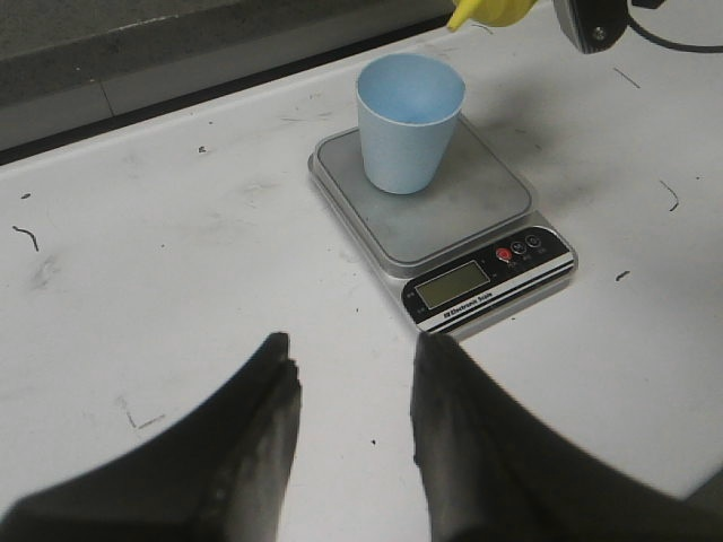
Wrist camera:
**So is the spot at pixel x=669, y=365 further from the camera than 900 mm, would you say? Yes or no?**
no

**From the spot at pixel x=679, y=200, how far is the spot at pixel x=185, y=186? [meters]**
0.433 m

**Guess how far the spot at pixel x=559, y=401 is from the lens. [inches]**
14.9 in

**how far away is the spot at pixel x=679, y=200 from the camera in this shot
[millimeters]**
495 mm

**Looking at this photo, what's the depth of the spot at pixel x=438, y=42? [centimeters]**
62.3 cm

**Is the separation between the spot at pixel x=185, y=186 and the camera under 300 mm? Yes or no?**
no

